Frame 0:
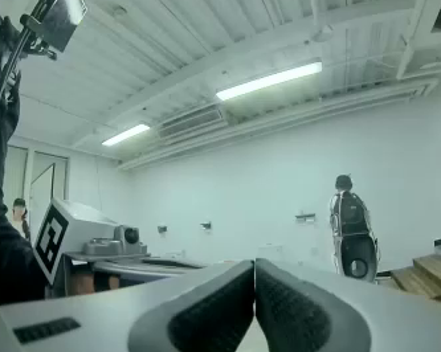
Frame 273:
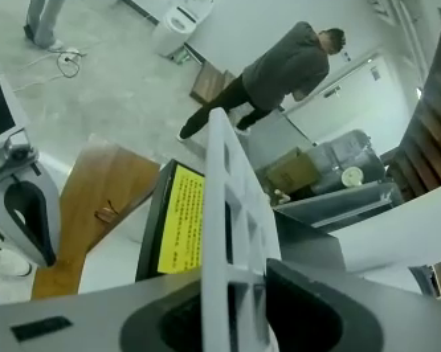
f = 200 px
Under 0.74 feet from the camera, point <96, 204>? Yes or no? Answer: no
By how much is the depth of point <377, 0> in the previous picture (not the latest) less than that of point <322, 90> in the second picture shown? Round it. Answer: 6 feet
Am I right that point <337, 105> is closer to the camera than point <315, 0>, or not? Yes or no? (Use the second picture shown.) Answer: no
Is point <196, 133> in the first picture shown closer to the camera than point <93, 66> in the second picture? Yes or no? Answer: no
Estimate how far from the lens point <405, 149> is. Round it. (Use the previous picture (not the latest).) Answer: roughly 7 feet
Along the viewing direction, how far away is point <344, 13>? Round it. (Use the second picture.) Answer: roughly 6 feet
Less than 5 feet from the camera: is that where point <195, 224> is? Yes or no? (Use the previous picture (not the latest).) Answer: no
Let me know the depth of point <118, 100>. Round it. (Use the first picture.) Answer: roughly 9 feet
